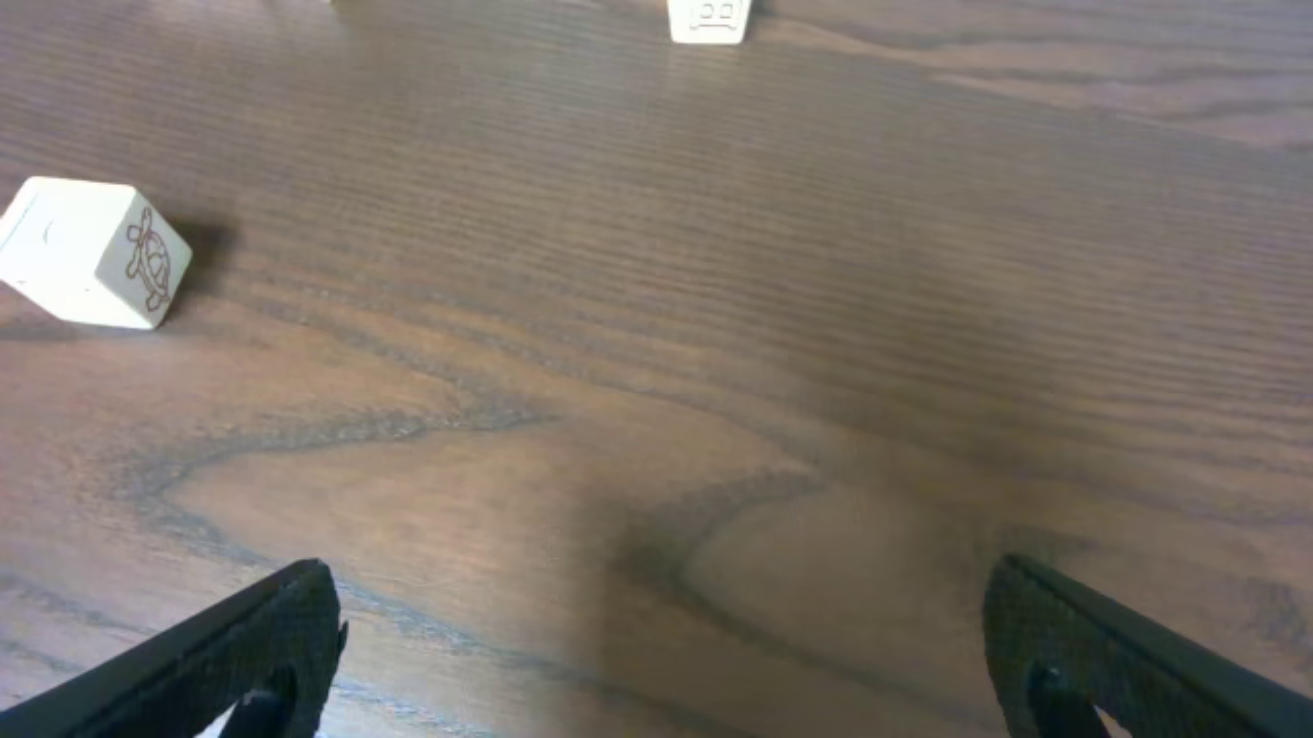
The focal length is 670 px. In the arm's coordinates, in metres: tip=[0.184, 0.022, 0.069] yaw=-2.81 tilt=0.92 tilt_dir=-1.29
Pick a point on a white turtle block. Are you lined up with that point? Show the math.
White turtle block: pixel (93, 253)
Going straight down, the gripper lands at: (630, 656)
Error right in the image ≈ -0.146 m
Error up in the image ≈ 0.093 m
Image right, in the arm's axes = (cos(yaw), sin(yaw)) = (cos(-2.81), sin(-2.81)) = (-0.946, -0.326)
Image up, in the arm's axes = (-sin(yaw), cos(yaw)) = (0.326, -0.946)
Move = error right * image right + error up * image up = -0.146 * (-0.946, -0.326) + 0.093 * (0.326, -0.946) = (0.168, -0.040) m
New position = tip + move = (0.184, 0.022) + (0.168, -0.040) = (0.352, -0.018) m
Distance to move = sqrt(0.168^2 + (-0.040)^2) = 0.173 m
Lined up (within 0.02 m)? 0.173 >= 0.02, so no
